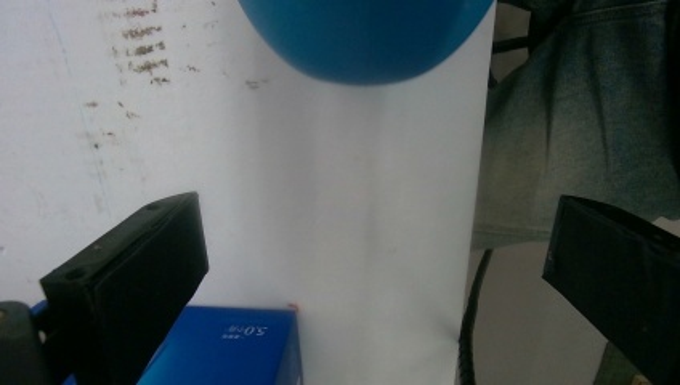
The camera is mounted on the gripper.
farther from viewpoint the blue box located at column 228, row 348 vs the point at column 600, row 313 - The blue box located at column 228, row 348.
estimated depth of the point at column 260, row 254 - 291 millimetres.
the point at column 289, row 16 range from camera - 131 millimetres.
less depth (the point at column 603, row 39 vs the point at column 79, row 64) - The point at column 79, row 64.
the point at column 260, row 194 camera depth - 273 millimetres.
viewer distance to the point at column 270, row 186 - 270 millimetres.
